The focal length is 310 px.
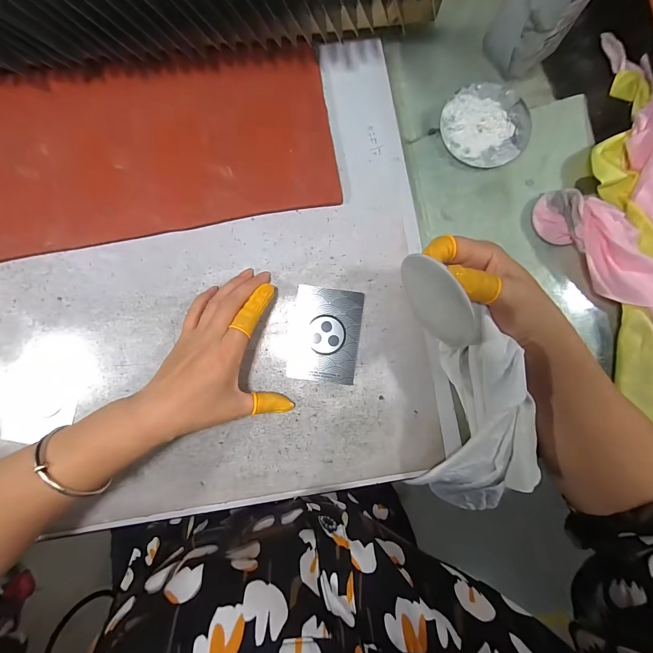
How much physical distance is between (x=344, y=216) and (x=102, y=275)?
0.24 m

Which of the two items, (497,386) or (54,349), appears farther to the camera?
(54,349)

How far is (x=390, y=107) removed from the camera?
311 millimetres

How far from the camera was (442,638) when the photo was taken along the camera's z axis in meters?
0.15

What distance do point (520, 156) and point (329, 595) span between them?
0.39 m

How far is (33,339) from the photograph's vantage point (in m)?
0.31

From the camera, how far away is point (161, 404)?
9.36 inches

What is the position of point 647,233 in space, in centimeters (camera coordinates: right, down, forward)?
(28.4, -8.2, 27.9)

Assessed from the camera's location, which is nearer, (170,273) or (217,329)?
(217,329)

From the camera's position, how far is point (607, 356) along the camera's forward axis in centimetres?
29.0

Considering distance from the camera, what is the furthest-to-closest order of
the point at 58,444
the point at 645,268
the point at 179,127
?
the point at 179,127 > the point at 645,268 > the point at 58,444

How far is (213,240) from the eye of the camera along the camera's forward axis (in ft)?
1.00

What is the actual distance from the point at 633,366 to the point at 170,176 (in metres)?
0.46

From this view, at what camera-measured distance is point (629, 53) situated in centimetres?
30.2

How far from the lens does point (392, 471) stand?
28.2 centimetres

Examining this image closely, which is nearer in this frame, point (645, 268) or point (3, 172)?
point (645, 268)

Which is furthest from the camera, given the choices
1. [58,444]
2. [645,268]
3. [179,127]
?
[179,127]

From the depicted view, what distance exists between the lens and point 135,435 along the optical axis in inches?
8.99

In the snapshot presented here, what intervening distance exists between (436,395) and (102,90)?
441mm

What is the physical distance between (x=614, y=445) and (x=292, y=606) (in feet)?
0.81

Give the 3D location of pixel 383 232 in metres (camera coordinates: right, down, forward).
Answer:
(0.055, -0.089, 0.299)

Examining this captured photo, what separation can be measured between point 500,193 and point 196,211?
0.968 ft

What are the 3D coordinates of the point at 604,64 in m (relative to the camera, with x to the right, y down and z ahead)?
(0.271, -0.255, 0.305)
